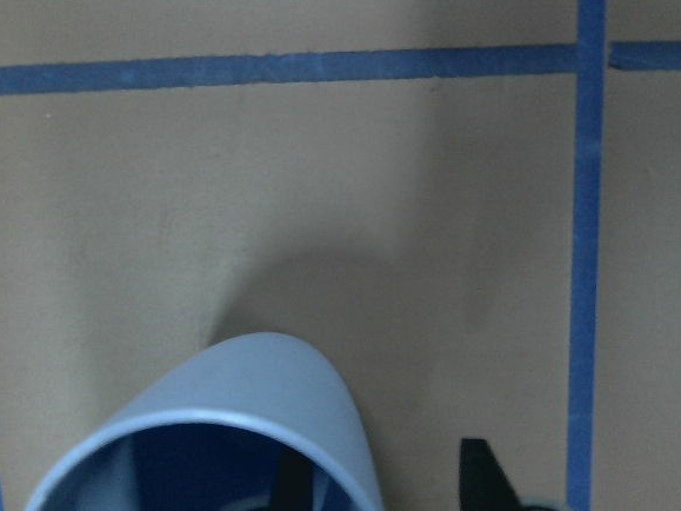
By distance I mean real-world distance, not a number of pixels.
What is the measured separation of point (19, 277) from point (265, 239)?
0.095 meters

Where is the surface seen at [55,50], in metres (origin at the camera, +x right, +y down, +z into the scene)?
(-0.101, -0.073, 0.196)

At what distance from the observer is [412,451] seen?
0.215 metres

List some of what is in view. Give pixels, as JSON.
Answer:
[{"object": "cup", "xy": [235, 431]}]

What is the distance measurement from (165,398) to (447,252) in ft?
0.391

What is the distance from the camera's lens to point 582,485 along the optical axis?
0.711 feet

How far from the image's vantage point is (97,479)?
14.0 centimetres

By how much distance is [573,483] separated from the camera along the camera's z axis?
0.710 ft

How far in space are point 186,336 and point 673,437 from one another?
0.197 meters

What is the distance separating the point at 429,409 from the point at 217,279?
9.7 centimetres

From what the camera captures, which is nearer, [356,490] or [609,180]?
[356,490]

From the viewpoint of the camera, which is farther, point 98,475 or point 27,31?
point 27,31

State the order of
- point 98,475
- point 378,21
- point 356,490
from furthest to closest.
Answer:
point 378,21
point 98,475
point 356,490

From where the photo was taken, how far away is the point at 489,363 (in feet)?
0.688

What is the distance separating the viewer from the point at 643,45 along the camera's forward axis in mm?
193

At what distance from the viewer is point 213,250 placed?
0.205 metres

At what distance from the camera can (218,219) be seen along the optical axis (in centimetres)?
20.3

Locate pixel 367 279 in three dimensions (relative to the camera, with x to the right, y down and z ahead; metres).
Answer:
(0.010, 0.009, 0.206)
